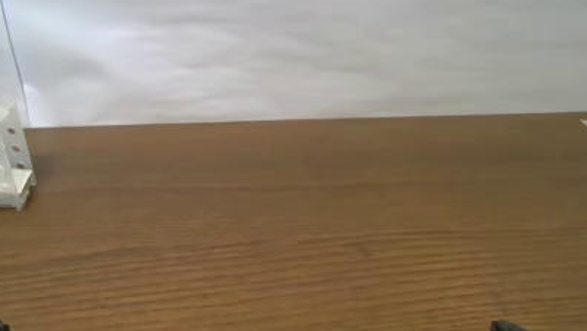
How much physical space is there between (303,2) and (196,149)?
0.214 m

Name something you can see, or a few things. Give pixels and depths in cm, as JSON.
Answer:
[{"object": "plain white backdrop", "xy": [339, 21], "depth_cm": 60.1}]

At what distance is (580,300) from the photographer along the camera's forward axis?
37.3cm

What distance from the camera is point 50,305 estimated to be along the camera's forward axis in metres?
0.325

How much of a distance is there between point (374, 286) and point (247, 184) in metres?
0.182

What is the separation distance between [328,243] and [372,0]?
1.067 feet

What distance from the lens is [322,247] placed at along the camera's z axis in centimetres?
41.0

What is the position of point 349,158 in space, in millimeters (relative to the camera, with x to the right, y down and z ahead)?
(62, -7, 560)

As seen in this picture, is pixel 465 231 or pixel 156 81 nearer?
pixel 465 231

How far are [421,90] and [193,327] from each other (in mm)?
470

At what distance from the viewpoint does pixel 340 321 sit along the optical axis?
13.19 inches

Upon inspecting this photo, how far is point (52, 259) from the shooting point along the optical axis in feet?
1.211

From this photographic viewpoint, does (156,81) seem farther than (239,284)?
Yes

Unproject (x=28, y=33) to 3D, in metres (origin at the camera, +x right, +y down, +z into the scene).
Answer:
(-0.306, -0.153, 0.539)

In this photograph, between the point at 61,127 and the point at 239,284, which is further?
the point at 61,127

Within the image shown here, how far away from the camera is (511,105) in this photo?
0.704 meters

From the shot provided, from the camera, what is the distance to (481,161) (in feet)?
1.887

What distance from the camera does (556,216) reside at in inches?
18.82
